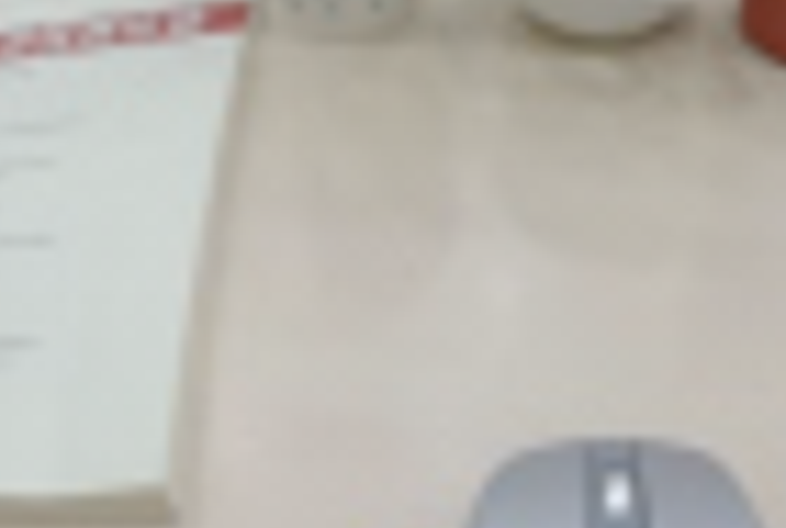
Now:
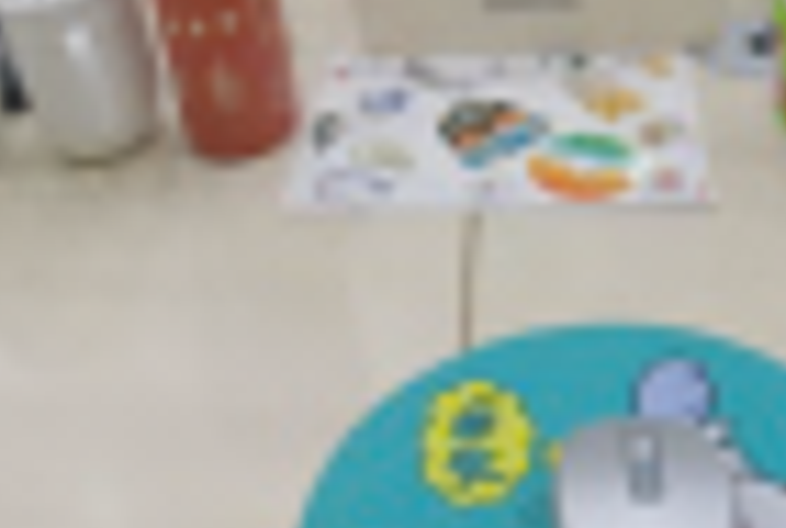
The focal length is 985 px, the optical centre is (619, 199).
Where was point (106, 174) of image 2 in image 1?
[620, 63]
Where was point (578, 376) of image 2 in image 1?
out of view
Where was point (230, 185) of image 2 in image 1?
out of view
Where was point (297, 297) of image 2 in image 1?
out of view
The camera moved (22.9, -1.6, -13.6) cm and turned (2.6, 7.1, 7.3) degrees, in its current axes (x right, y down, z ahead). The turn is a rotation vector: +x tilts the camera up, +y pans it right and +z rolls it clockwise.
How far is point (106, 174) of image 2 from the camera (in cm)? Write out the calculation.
Match in image 1: (620, 63)
Lens distortion: too large to triangulate
Depth ≈ 48.2 cm
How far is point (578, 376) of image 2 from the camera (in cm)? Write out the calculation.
Match in image 1: out of view, so can't triangulate
Depth ≈ 38.4 cm
